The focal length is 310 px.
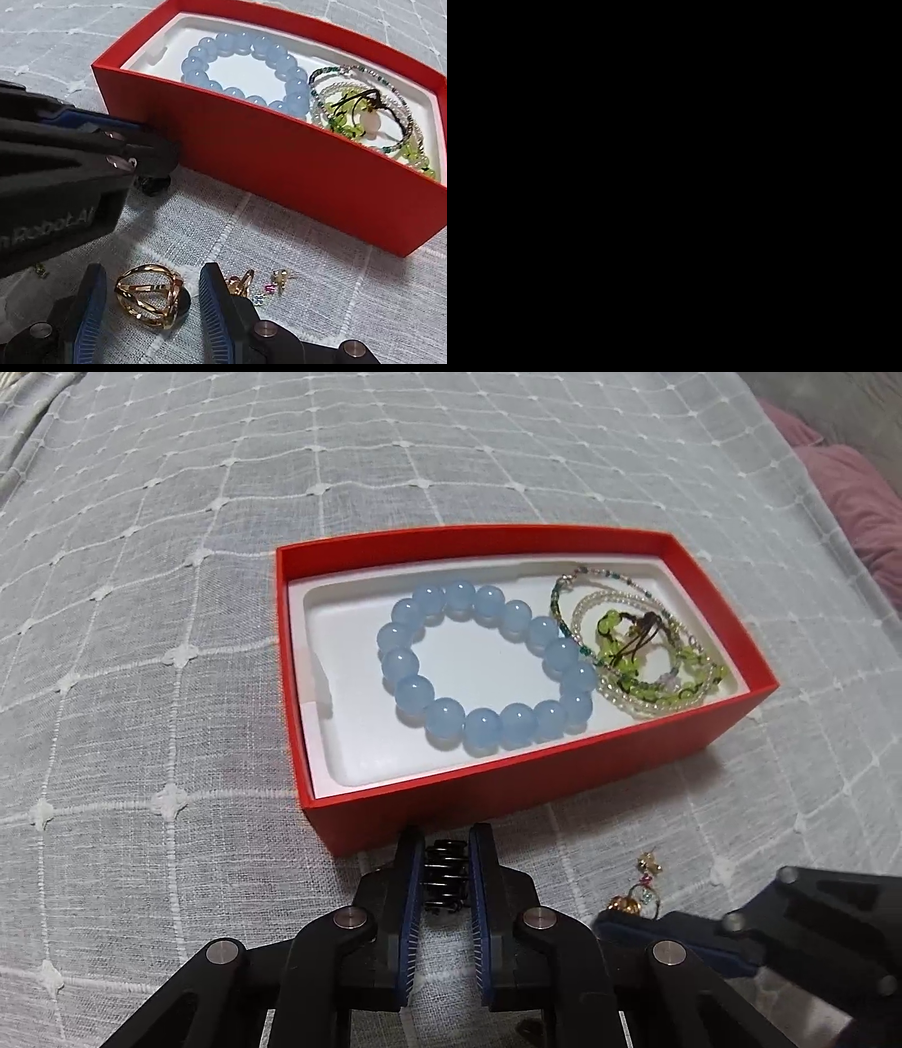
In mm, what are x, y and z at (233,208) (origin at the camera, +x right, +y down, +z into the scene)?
(5, 13, 151)

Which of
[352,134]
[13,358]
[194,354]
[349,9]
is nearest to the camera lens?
[13,358]

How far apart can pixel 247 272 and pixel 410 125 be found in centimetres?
11.3

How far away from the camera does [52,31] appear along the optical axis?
257mm

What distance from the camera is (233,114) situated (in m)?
0.120

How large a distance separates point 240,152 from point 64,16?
29.4cm

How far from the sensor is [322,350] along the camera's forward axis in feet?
0.234

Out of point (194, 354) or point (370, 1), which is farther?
point (370, 1)

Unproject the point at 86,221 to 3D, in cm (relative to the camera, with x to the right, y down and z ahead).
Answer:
(-3.1, 0.9, 6.4)

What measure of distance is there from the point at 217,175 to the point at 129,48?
0.273 feet

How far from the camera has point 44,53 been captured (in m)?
0.230

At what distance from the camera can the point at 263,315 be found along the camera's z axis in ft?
0.397

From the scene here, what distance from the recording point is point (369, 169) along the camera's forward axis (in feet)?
0.360

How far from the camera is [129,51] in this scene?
148 mm

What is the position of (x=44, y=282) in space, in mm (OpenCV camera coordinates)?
(-81, 47, 118)

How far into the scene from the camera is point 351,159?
110 mm

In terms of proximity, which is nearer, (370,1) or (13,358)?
(13,358)

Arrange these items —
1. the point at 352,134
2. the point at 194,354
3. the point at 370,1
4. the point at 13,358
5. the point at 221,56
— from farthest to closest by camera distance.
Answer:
the point at 370,1
the point at 221,56
the point at 352,134
the point at 194,354
the point at 13,358

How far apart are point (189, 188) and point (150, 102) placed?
4.8cm

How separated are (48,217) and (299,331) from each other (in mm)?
110

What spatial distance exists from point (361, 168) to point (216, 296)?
0.238ft

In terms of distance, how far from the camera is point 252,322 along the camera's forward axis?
3.26 inches

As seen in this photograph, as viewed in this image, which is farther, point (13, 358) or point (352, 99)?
point (352, 99)
